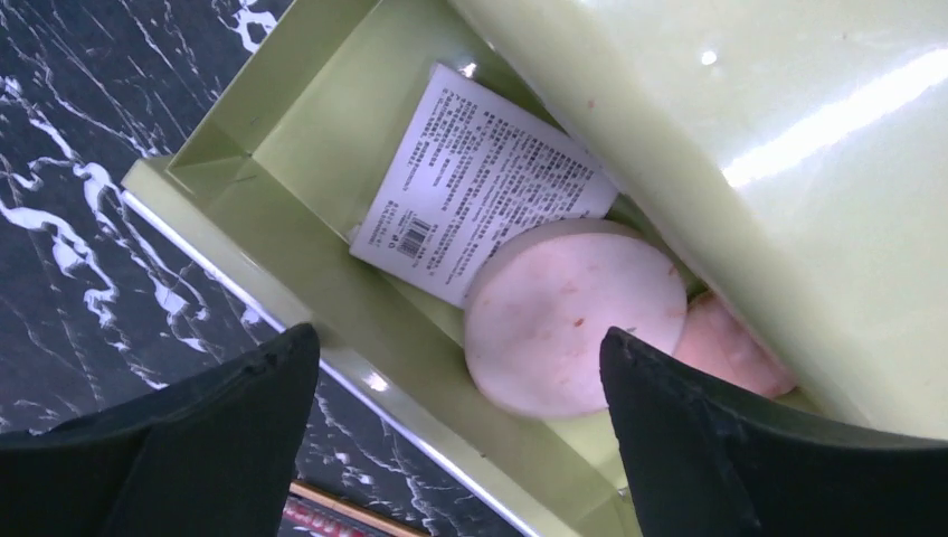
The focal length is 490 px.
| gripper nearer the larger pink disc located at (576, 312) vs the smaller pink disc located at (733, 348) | The larger pink disc. |
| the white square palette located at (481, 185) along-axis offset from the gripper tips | 0.055 meters. |
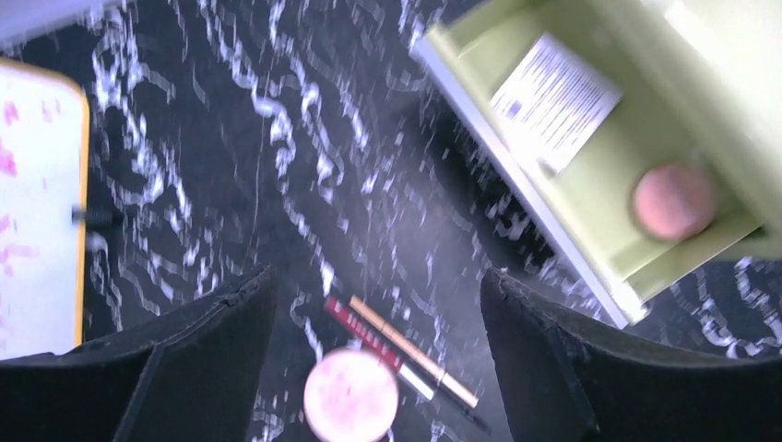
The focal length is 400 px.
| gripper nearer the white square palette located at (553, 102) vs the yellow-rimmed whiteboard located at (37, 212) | The white square palette. |
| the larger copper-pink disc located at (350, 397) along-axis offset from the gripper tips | 0.030 meters. |
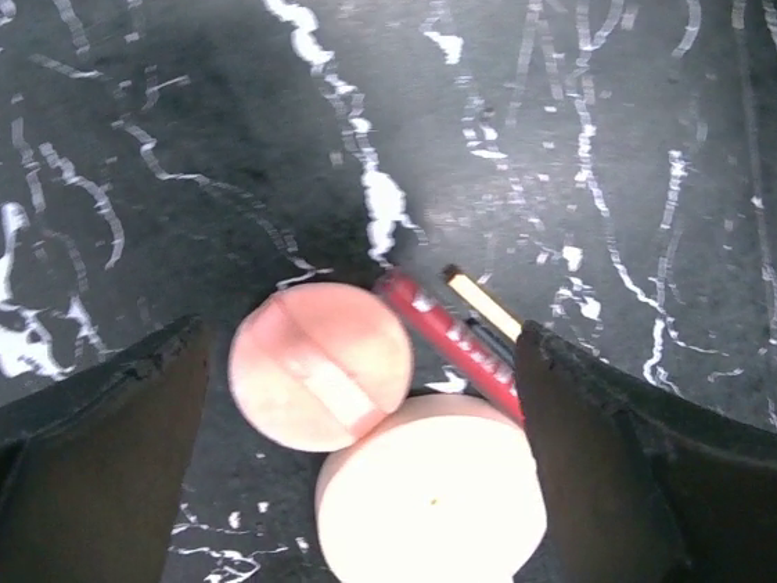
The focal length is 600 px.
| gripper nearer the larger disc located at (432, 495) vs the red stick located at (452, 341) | The red stick. |
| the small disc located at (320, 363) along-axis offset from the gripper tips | 0.013 meters. |
